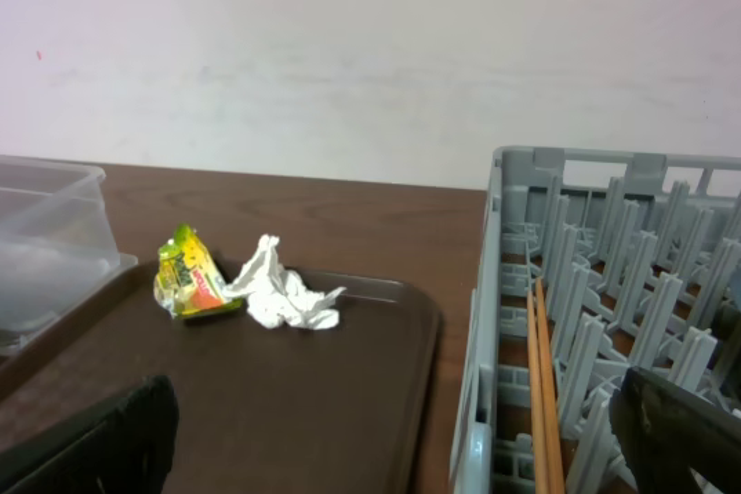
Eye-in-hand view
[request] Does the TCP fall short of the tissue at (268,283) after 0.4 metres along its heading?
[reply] no
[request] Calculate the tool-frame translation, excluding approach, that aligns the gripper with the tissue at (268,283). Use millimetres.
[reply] left by 98 millimetres / down by 107 millimetres
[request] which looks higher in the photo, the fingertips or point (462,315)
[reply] point (462,315)
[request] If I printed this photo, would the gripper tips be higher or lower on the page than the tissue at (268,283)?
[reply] lower
